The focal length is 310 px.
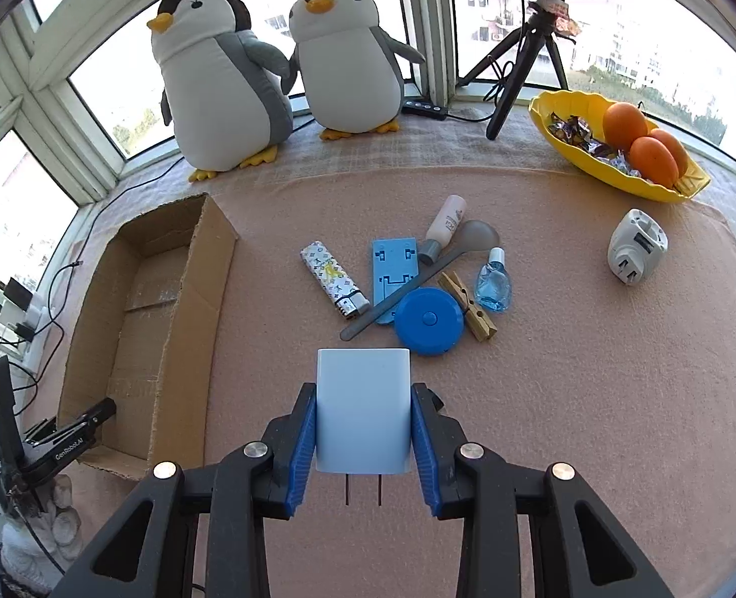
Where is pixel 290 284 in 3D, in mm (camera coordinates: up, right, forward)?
(13, -69, 269)

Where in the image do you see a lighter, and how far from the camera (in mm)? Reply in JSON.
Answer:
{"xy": [333, 279], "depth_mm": 251}

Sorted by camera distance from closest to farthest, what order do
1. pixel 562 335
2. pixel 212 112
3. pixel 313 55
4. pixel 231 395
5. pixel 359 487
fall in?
pixel 359 487 < pixel 562 335 < pixel 231 395 < pixel 313 55 < pixel 212 112

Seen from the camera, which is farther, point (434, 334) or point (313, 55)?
point (313, 55)

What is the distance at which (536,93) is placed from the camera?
0.358 m

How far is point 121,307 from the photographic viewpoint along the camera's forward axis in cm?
28.7

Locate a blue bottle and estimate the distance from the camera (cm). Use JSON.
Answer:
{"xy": [494, 287], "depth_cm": 21.7}

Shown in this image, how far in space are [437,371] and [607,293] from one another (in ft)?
0.563

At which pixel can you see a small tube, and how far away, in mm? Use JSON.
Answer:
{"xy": [446, 224], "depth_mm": 250}

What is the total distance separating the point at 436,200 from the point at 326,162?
15.1 centimetres

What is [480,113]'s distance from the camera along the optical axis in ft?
1.178

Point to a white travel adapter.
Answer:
(637, 254)

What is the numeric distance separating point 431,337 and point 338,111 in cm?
30.2

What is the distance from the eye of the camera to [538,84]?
356 millimetres

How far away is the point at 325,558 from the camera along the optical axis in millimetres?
157

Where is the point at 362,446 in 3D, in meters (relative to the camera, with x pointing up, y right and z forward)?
(-0.052, -0.002, 0.100)

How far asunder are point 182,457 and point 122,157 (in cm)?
69.2

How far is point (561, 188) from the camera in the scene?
0.277 meters

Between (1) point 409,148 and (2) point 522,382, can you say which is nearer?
(2) point 522,382

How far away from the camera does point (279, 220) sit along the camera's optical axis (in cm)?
31.2

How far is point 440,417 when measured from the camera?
95 millimetres

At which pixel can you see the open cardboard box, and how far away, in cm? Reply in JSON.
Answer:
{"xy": [196, 284], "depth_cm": 22.7}

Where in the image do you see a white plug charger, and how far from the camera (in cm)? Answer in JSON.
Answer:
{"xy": [361, 404], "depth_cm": 10.5}
